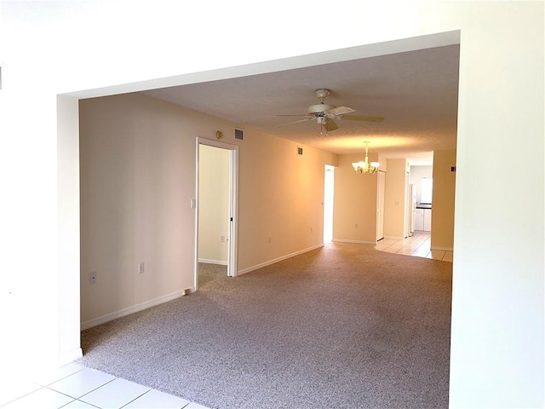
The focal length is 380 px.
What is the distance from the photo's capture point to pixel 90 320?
3.63m

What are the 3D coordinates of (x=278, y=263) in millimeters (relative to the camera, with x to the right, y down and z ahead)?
(101, 1082, 6879)

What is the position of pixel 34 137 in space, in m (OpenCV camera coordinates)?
(-1.81, -0.51, 2.86)

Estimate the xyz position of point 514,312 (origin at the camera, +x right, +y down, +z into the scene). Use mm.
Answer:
(940, 418, 1460)

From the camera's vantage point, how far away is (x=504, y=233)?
148cm

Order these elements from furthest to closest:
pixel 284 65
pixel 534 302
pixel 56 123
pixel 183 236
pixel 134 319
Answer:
pixel 183 236 → pixel 134 319 → pixel 56 123 → pixel 284 65 → pixel 534 302

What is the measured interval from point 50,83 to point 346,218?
814 centimetres

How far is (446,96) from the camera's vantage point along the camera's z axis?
397 centimetres

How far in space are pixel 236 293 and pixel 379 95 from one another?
2943mm

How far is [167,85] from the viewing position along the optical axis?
8.48 feet

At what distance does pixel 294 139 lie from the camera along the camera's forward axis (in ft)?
23.2

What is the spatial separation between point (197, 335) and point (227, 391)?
104 cm

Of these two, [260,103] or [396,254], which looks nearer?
[260,103]

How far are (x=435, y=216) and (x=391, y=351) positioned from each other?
6204mm

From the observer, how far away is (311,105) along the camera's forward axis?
174 inches

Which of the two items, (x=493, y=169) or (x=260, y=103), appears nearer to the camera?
(x=493, y=169)

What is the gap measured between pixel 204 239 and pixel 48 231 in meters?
4.05

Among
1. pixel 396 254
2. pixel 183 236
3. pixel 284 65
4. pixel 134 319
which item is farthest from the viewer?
pixel 396 254

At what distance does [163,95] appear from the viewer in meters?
4.17

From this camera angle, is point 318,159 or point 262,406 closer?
point 262,406

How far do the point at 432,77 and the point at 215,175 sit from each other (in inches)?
165

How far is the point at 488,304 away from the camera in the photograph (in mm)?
1508

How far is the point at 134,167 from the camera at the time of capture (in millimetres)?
4098
